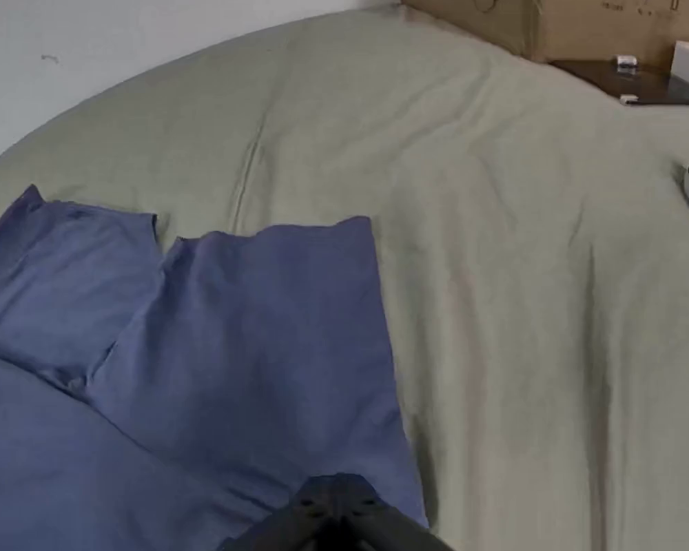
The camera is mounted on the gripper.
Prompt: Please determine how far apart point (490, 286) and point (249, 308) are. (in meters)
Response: From point (490, 286) to point (249, 308) it is 0.144 m.

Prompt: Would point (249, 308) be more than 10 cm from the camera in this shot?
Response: Yes

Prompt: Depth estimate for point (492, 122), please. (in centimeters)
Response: The distance between the lens and point (492, 122) is 35.2 cm.

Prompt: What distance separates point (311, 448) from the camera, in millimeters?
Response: The distance from the camera to point (311, 448) is 171 mm.

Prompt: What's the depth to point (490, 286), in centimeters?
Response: Looking through the camera, point (490, 286) is about 22.1 cm away.

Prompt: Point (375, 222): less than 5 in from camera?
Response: No

